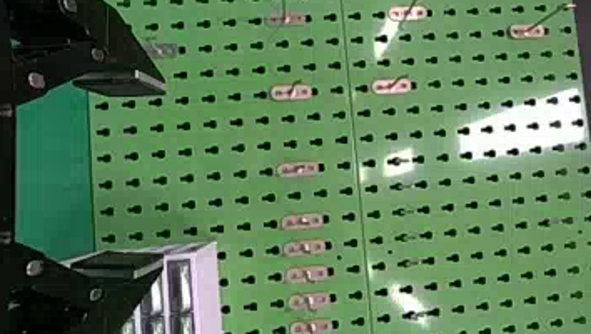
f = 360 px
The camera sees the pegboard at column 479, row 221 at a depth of 27.1 inches.
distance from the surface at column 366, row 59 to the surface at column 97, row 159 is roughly 21.5 inches
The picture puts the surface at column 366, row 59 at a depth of 28.0 inches.
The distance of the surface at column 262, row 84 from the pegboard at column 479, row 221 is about 19.8 inches.
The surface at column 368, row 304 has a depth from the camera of 26.4 inches.
